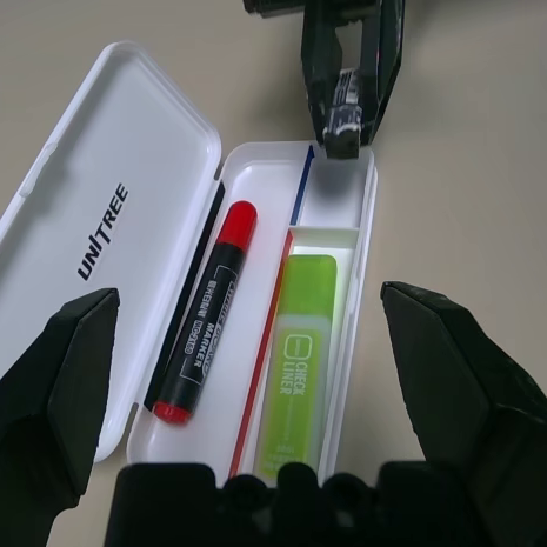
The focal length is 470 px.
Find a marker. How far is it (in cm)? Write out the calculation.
Position in the image: (197, 341)
Endpoints: (191, 306), (225, 318)
Span in the image = √((225 − 191)² + (318 − 306)²) = 36 px
Physical span ≈ 1.8 cm
Depth = focal length × physical span ÷ span in the image = 470 × 1.8 ÷ 36 = 23.5 cm
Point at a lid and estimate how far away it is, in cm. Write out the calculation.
Position in the image: (111, 205)
Endpoints: (5, 212), (173, 306)
Span in the image = √((173 − 5)² + (306 − 212)²) = 193 px
Physical span ≈ 8.9 cm
Depth = focal length × physical span ÷ span in the image = 470 × 8.9 ÷ 193 = 21.7 cm
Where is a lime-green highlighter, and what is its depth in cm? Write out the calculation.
Position in the image: (291, 428)
Endpoints: (270, 366), (326, 373)
Span in the image = √((326 − 270)² + (373 − 366)²) = 56 px
Physical span ≈ 2.4 cm
Depth = focal length × physical span ÷ span in the image = 470 × 2.4 ÷ 56 = 20.1 cm
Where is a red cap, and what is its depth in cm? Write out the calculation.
Position in the image: (235, 232)
Endpoints: (224, 219), (253, 229)
Span in the image = √((253 − 224)² + (229 − 219)²) = 31 px
Physical span ≈ 1.7 cm
Depth = focal length × physical span ÷ span in the image = 470 × 1.7 ÷ 31 = 25.8 cm
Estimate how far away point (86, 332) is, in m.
0.102
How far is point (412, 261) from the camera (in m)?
0.226
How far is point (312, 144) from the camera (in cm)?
27.4
